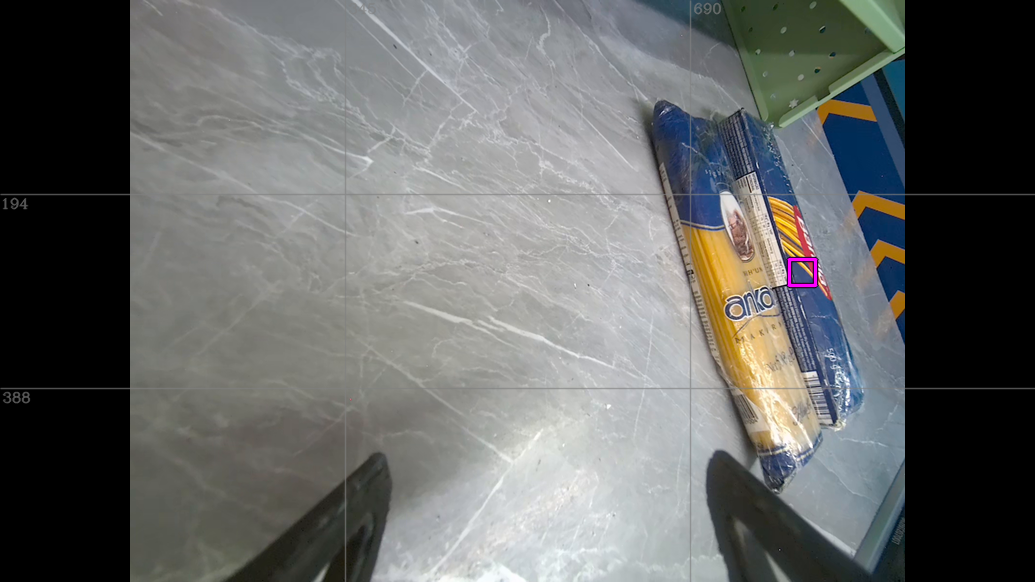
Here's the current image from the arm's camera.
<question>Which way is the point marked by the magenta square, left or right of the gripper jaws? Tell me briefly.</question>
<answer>From what I can see, right.</answer>
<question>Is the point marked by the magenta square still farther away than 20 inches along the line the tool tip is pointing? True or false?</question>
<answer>False</answer>
